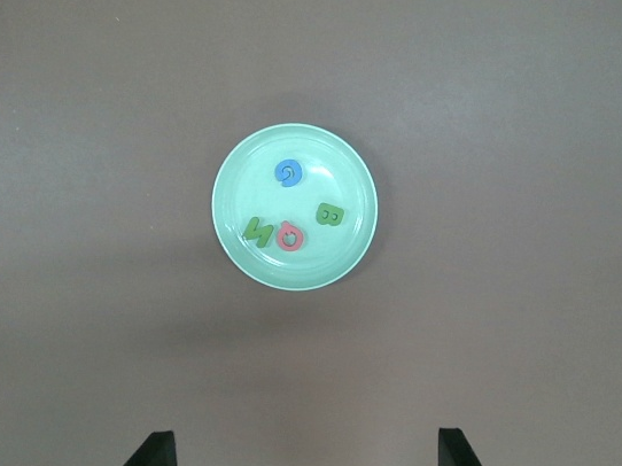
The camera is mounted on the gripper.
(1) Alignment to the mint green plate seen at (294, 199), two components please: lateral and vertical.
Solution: left 1.5 inches, up 4.3 inches
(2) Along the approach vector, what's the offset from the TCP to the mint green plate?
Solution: 15.7 inches
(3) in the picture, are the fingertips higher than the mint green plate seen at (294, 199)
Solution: no
